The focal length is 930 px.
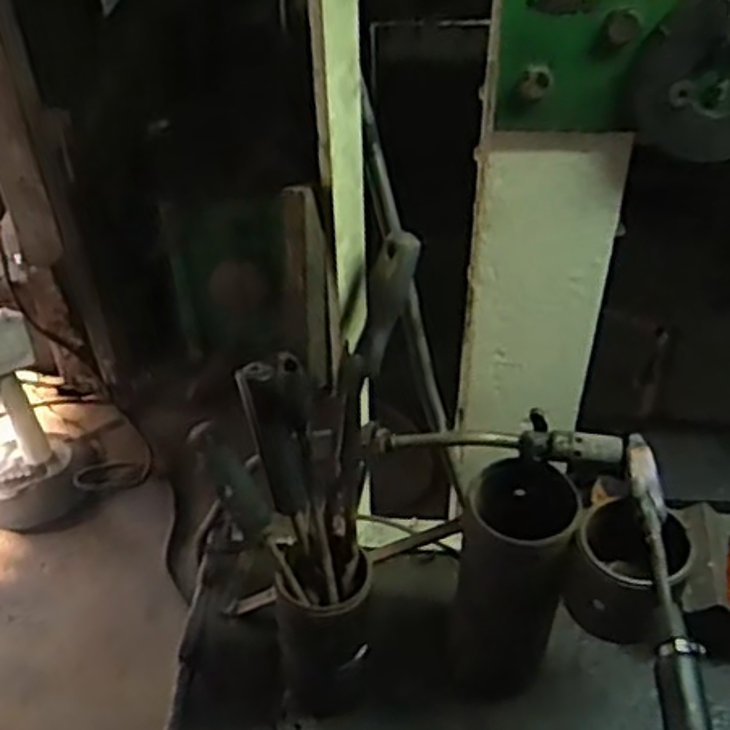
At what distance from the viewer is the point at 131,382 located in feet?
7.98

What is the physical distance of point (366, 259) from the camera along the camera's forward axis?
29.00 inches

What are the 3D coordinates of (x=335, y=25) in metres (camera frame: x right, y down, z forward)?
(-0.018, -0.204, 0.590)

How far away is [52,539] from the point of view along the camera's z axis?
6.978 feet

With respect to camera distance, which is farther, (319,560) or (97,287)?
(97,287)

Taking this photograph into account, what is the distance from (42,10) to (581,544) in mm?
1661

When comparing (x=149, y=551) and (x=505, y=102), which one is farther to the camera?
(x=149, y=551)

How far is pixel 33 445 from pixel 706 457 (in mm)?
1596

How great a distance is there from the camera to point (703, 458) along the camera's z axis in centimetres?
126.9

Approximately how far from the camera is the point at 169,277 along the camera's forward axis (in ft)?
7.96

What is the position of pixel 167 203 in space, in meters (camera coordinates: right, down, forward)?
(-0.490, -0.396, 2.366)

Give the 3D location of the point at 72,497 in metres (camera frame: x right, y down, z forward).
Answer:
(-0.697, 0.317, 2.193)

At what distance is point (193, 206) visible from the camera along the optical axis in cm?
244.0

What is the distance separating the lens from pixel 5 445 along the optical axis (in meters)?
2.32

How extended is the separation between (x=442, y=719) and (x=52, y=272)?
72.41 inches

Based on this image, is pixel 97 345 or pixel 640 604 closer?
pixel 640 604

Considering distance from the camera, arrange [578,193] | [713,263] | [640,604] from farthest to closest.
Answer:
[713,263]
[578,193]
[640,604]

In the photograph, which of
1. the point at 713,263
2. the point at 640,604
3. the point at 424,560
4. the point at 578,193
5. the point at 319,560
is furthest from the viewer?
the point at 713,263

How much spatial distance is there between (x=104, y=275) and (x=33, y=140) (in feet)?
1.20

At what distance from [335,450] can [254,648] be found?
0.28m

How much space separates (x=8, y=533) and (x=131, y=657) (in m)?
0.49

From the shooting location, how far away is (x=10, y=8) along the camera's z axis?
1842 millimetres

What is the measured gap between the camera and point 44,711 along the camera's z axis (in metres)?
1.78
